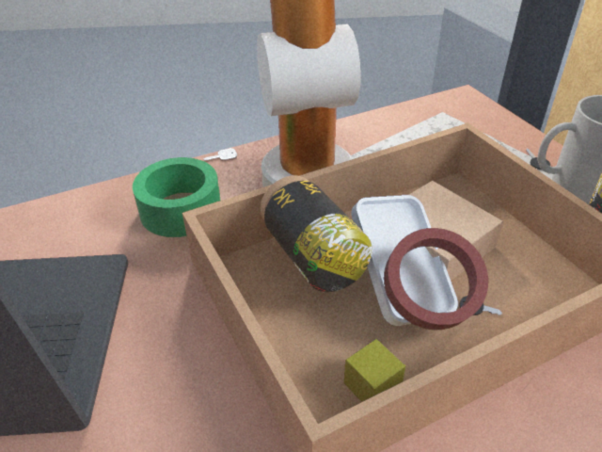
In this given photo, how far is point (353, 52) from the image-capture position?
24.78 inches

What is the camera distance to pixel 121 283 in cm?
62.7

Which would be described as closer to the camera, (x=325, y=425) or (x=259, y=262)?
(x=325, y=425)

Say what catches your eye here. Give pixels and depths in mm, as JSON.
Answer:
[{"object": "mug", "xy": [578, 150], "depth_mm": 706}, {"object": "cube", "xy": [372, 371], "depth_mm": 495}, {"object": "tray", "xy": [416, 265], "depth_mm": 600}]

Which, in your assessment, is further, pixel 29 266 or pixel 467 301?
pixel 29 266

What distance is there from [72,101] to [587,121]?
2.533 metres

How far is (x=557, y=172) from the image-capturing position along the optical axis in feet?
2.441

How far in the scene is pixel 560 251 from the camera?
65.9 cm

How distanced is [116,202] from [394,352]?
423mm

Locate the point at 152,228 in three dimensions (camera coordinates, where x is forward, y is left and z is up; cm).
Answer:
(69.5, 18.5, -0.3)

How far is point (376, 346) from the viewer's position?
51.5cm

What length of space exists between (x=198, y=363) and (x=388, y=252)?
22.7cm

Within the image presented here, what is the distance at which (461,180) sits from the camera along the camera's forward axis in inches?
30.38

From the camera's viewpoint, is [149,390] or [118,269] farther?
[118,269]

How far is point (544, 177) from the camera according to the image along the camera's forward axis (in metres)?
0.653

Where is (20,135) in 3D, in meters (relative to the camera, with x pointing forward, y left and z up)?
(2.470, 1.244, 0.402)

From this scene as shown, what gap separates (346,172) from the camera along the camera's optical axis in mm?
681

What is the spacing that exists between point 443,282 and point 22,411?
42.0 cm
